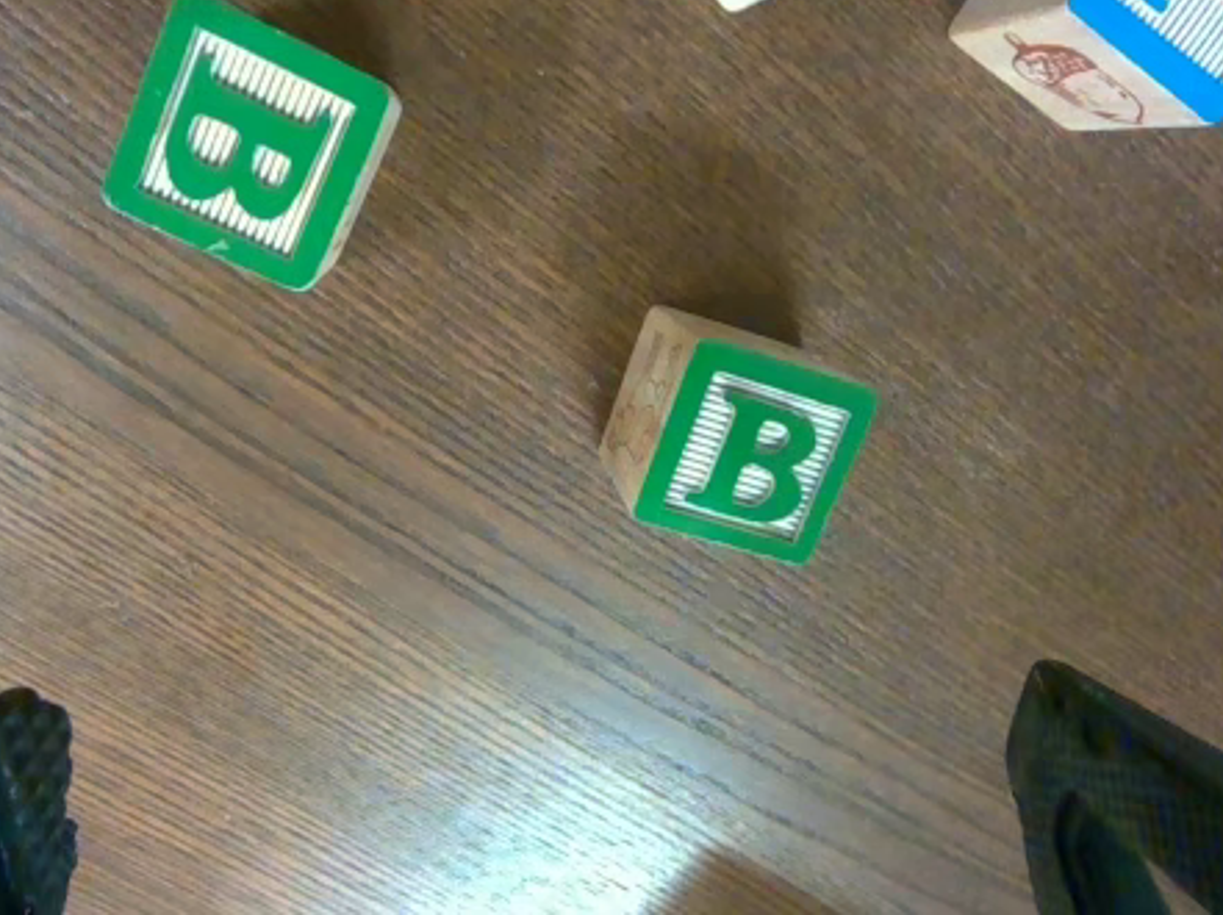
Query: how wide would u say the block at (262, 123) is
Result: It measures about 0.032m.
